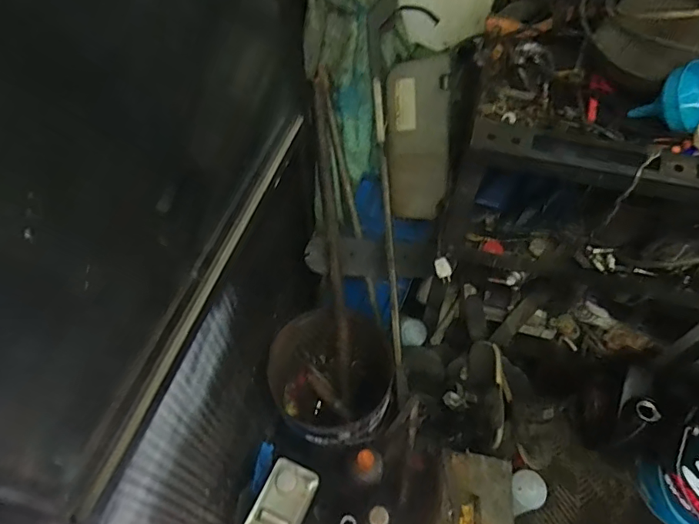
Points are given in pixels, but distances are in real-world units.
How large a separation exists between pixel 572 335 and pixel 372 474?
66.3 centimetres

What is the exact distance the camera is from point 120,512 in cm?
61.4

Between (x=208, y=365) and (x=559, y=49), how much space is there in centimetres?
90.9

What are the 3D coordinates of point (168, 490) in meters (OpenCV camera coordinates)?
(-0.272, 0.346, 0.732)

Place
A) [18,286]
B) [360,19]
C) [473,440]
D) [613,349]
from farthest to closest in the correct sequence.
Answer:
1. [613,349]
2. [473,440]
3. [360,19]
4. [18,286]

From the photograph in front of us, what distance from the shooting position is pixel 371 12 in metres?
0.93

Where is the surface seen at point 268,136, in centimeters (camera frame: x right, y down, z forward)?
(-14.9, -23.3, 88.0)

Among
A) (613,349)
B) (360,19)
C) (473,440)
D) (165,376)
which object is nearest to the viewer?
(165,376)

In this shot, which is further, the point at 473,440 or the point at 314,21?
the point at 473,440

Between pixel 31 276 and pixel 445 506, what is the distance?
0.92 m

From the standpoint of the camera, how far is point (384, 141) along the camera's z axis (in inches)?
40.20

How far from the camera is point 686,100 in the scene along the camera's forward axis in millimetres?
746

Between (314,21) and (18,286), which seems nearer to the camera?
(18,286)

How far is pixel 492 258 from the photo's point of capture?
105.5cm

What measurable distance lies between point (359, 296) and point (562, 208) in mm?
505

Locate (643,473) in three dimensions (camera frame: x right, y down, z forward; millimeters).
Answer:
(777, 558, 1200)

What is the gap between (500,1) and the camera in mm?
978

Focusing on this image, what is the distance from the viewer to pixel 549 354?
1.29m

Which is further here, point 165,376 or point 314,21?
point 314,21

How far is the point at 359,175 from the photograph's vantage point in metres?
1.09

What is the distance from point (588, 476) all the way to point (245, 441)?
0.91 meters

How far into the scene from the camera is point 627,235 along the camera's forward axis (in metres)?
0.98

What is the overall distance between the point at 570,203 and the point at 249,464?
3.186ft
